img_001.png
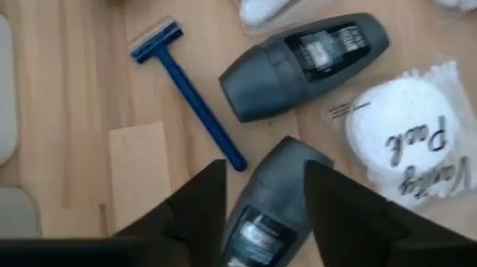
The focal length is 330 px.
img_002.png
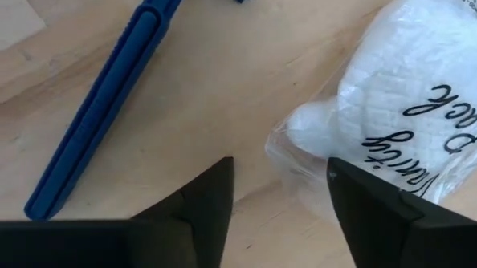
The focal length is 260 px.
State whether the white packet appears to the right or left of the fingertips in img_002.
Right
